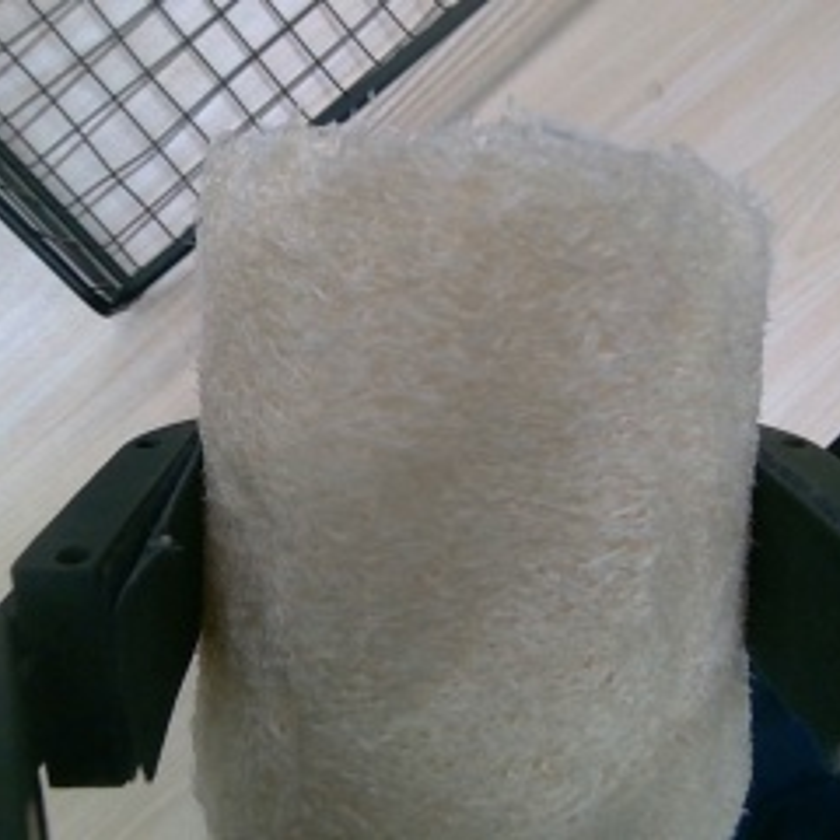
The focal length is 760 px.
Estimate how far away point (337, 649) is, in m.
0.075
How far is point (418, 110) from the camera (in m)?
0.229
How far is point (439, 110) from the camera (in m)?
0.230
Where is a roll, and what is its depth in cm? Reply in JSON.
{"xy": [477, 491], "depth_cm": 7.2}
